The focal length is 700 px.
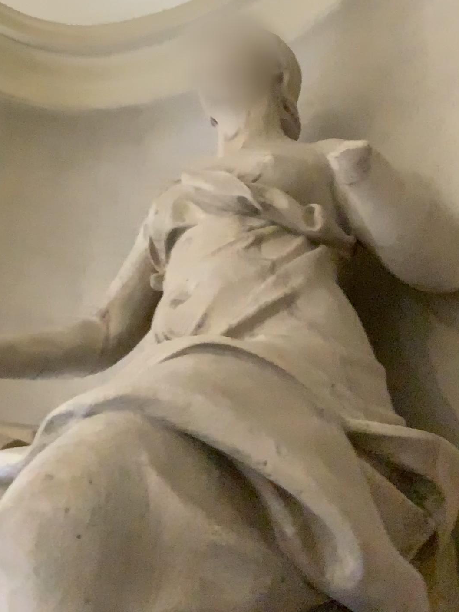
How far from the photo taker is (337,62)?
121 inches

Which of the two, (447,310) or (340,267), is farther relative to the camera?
(340,267)

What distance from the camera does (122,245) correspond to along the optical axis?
3.27 meters

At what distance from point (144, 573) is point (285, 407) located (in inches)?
15.6

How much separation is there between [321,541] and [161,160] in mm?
2723

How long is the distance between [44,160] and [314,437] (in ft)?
9.21

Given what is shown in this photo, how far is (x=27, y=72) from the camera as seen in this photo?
12.5 ft

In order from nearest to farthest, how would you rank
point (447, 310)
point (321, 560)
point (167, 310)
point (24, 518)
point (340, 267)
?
1. point (24, 518)
2. point (321, 560)
3. point (167, 310)
4. point (447, 310)
5. point (340, 267)

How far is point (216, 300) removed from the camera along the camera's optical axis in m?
1.76

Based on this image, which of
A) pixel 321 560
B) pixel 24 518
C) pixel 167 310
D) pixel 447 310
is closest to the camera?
pixel 24 518

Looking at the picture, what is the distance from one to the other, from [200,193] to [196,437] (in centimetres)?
113

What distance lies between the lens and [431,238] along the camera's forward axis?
1.82 metres

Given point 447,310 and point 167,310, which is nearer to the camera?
point 167,310

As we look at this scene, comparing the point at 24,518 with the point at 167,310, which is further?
the point at 167,310

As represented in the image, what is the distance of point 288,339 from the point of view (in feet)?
5.04

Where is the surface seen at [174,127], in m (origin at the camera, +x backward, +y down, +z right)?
(-3.65, -0.94, -0.29)

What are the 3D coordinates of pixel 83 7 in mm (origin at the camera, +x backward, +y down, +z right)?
(-4184, -1841, -901)

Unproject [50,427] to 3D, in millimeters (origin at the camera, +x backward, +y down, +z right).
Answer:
(-1156, 200, -295)

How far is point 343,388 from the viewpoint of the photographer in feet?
4.73

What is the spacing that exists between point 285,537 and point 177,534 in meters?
0.18

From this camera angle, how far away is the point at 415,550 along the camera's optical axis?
136cm

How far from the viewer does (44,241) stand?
10.9 ft

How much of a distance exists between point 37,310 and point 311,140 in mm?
1428
